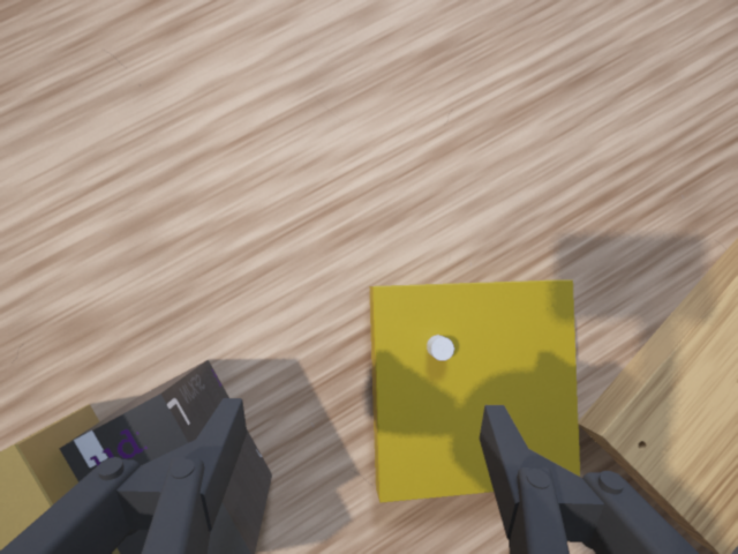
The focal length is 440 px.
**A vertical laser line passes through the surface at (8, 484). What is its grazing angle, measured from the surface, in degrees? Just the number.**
73

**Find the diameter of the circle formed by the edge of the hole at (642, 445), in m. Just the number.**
0.004

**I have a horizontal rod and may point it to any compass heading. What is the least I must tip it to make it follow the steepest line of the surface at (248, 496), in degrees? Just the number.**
90

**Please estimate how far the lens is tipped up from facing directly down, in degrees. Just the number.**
7

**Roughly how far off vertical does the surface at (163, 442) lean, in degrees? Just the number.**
90

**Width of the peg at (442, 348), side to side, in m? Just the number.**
0.010

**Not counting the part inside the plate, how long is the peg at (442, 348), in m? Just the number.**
0.008

